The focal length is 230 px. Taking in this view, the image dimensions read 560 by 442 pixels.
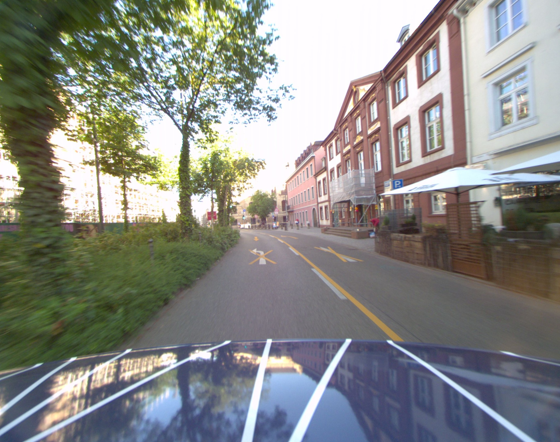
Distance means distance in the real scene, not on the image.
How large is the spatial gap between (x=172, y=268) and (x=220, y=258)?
454 centimetres

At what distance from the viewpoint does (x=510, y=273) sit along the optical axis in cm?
494

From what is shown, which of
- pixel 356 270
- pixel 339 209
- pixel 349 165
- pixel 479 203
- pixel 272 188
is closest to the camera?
pixel 356 270

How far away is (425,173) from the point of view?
13.2 meters

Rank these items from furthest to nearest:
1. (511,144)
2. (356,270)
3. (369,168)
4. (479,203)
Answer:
(369,168) > (479,203) > (511,144) > (356,270)

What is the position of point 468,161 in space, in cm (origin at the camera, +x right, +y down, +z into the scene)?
(816, -259, 1060)

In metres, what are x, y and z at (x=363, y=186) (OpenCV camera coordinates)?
(7.17, -2.99, 20.82)

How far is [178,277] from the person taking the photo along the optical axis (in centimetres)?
527

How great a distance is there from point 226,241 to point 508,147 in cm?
1342

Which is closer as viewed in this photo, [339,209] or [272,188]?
[339,209]

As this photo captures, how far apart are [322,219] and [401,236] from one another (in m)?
23.7

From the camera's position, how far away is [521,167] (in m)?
8.69

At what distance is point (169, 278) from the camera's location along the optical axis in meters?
4.98

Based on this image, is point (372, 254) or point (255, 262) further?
point (372, 254)

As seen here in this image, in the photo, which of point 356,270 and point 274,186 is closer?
point 356,270

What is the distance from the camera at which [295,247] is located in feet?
47.7

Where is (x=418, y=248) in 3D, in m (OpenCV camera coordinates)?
(4.40, 0.89, 7.70)

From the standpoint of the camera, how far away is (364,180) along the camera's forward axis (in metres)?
20.5

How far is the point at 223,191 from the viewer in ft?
72.0

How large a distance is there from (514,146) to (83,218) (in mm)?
34538

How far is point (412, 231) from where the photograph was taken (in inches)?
407

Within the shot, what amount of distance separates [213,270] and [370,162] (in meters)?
15.6

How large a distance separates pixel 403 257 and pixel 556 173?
169 inches
